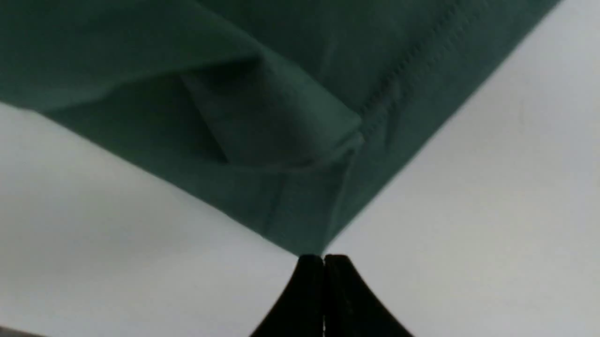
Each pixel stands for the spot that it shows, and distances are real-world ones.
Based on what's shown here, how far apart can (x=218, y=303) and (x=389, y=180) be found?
9.6cm

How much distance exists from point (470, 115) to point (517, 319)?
0.10 m

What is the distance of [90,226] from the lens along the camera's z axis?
0.18 metres

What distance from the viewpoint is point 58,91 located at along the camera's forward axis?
6.01 inches

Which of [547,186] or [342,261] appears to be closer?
[342,261]

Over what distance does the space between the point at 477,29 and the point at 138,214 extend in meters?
0.15

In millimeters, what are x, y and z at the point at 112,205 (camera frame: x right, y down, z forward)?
(-81, 12, 176)

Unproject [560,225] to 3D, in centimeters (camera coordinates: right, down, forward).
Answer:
(10.0, 2.0, 17.1)

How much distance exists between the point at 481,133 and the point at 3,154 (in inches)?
7.26

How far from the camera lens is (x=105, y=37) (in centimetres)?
14.6

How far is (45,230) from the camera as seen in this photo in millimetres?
181

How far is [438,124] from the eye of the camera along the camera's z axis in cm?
15.9

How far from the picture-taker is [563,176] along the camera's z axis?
0.16 meters

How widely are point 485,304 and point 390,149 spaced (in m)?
0.09

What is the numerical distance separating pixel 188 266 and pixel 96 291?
0.145 ft

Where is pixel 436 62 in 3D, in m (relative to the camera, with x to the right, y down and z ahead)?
(0.044, -0.040, 0.149)

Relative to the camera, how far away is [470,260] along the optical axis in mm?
180

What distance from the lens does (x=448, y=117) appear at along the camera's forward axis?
157 millimetres

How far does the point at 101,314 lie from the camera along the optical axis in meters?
0.19

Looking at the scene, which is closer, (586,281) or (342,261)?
(342,261)
